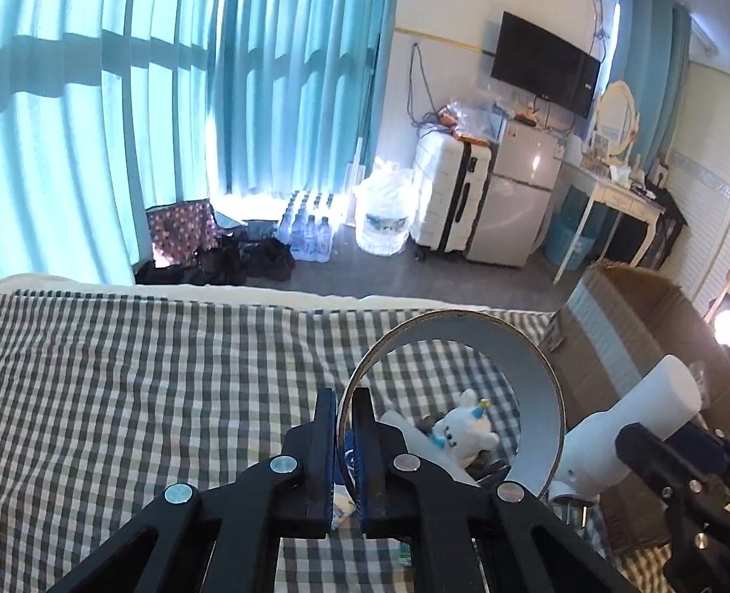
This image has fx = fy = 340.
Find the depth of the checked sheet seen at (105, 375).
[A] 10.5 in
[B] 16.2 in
A

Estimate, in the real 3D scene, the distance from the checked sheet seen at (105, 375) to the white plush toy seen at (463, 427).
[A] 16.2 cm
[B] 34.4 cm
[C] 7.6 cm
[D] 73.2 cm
B

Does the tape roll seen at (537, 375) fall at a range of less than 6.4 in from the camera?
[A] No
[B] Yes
B

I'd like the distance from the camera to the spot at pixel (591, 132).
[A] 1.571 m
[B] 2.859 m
A

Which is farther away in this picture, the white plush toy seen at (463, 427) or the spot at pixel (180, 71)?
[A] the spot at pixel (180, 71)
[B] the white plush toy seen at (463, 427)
A

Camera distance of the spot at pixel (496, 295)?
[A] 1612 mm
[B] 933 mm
A

